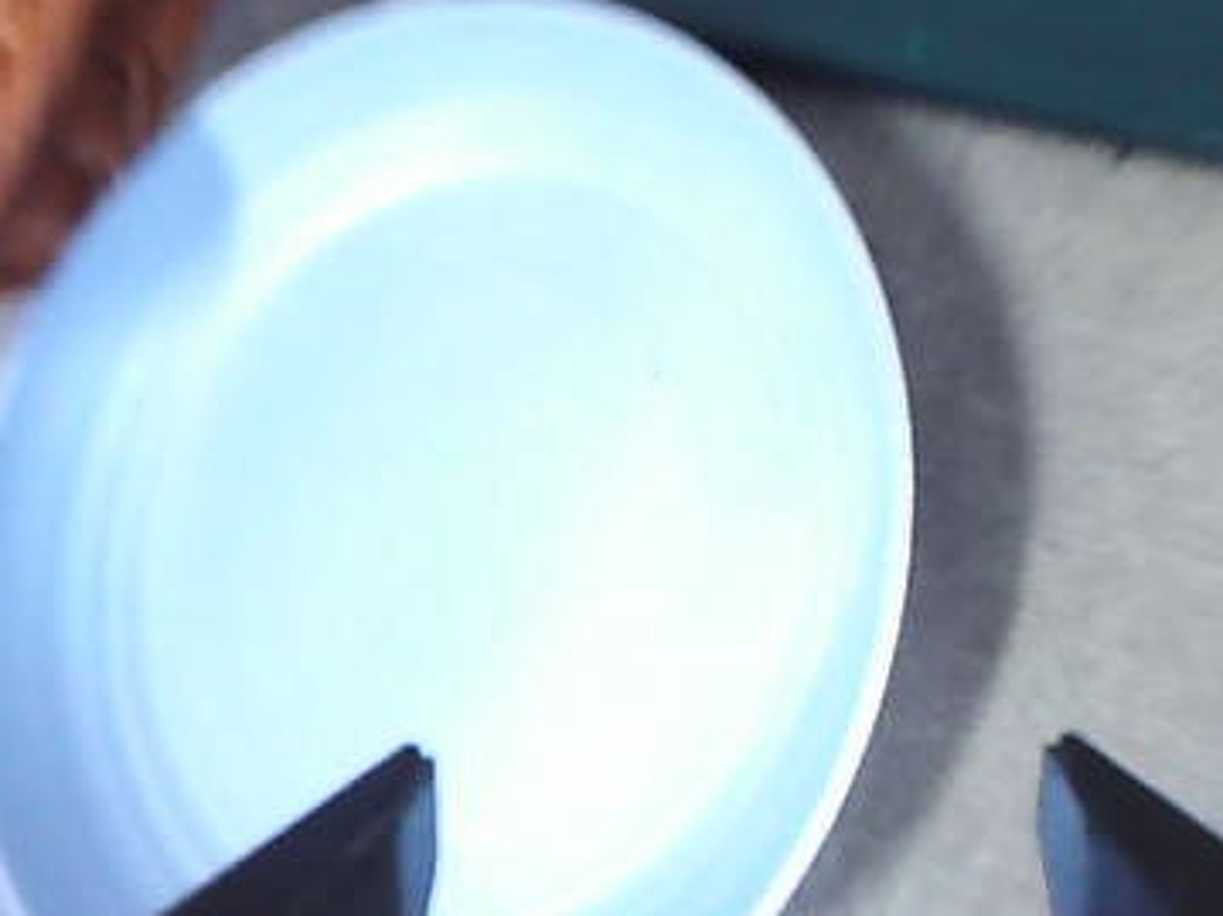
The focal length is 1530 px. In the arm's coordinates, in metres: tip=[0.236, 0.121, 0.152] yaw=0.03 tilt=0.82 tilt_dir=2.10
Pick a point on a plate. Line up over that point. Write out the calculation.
Plate: pixel (437, 529)
Where the gripper would land: (1114, 868)
Error right in the image ≈ -0.123 m
Error up in the image ≈ 0.063 m
Image right, in the arm's axes = (cos(yaw), sin(yaw)) = (cos(0.03), sin(0.03)) = (1.000, 0.030)
Image up, in the arm's axes = (-sin(yaw), cos(yaw)) = (-0.030, 1.000)
Move = error right · image right + error up · image up = -0.123 · (1.000, 0.030) + 0.063 · (-0.030, 1.000) = (-0.125, 0.059) m
Goal = tip + move = (0.236, 0.121) + (-0.125, 0.059) = (0.111, 0.180) m
Length of the move = √((-0.125)² + 0.059²) = 0.138 m
Lined up before moving (within 0.02 m)? 0.138 ≥ 0.02, so no
